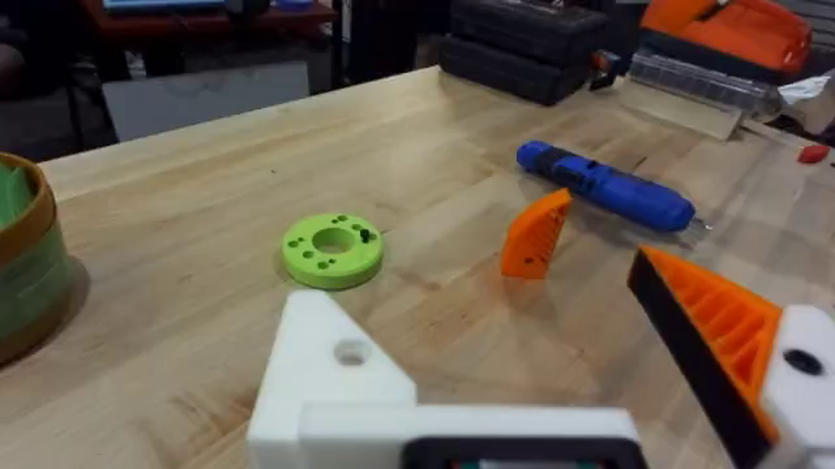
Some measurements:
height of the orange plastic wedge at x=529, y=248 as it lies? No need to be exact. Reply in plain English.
The orange plastic wedge at x=529, y=248 rises 8 cm from the table.
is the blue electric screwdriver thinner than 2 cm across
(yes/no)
no
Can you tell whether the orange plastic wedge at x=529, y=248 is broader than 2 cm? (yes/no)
yes
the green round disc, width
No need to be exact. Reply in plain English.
From the image, the width of the green round disc is estimated at 9 cm.
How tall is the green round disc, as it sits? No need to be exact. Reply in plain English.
The green round disc stands 2 cm high.
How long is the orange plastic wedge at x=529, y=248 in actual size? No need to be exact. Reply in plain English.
The longest side of the orange plastic wedge at x=529, y=248 is approximately 8 cm.
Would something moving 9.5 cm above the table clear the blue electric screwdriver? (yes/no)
yes
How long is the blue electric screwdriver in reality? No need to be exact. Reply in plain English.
The longest side of the blue electric screwdriver is approximately 20 cm.
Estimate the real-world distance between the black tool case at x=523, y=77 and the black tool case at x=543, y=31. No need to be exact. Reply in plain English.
The Euclidean distance from the black tool case at x=523, y=77 to the black tool case at x=543, y=31 measures 7 cm.
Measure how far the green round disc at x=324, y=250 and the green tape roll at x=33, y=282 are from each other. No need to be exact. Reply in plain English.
A string stretched from the green round disc at x=324, y=250 to the green tape roll at x=33, y=282 would measure 21 cm.
